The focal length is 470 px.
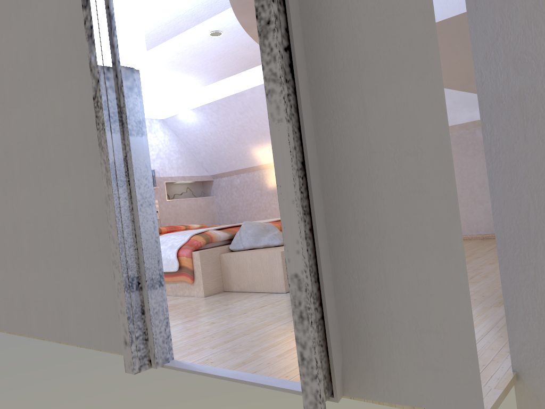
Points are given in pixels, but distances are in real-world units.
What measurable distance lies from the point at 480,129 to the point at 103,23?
4390 millimetres

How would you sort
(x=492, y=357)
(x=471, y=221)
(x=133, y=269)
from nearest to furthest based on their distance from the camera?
(x=492, y=357) → (x=133, y=269) → (x=471, y=221)

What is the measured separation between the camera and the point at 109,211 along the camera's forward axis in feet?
6.62

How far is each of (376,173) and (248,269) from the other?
2.37m

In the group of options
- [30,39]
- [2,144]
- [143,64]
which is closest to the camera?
[143,64]

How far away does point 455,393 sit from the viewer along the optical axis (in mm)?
1291

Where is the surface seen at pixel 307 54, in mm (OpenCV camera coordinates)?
(112, -485, 1523)

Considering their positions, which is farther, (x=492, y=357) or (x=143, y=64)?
(x=143, y=64)

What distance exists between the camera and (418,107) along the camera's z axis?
1301 mm

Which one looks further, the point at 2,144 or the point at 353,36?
the point at 2,144

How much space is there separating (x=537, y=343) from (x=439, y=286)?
0.46 metres

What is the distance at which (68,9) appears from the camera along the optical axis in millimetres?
2450

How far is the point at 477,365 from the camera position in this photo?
1250 mm

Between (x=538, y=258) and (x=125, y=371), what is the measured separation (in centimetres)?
165

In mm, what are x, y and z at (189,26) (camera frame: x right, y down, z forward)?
(-767, -1640, 4349)

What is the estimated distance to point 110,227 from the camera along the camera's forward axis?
2.02 metres

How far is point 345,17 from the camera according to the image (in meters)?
1.43

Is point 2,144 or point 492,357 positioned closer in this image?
point 492,357

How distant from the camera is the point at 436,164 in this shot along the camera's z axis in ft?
4.20

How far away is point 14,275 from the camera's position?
3.13 metres

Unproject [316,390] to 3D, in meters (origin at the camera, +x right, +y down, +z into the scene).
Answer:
(0.13, 0.54, 1.38)

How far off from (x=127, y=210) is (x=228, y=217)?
19.1 feet

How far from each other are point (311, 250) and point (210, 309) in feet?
6.04
